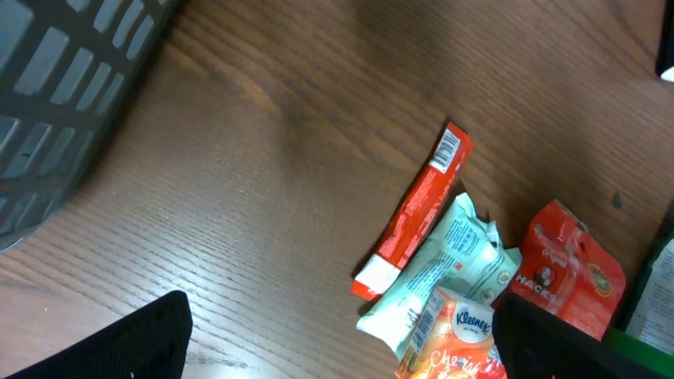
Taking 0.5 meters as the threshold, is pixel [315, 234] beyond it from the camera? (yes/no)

No

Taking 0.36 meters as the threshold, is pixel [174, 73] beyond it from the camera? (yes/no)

No

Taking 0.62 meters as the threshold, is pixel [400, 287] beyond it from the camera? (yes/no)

No

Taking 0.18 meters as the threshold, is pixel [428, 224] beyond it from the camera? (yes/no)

Yes

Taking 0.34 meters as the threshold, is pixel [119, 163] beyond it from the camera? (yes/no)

No

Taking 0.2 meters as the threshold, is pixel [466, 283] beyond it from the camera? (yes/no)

Yes

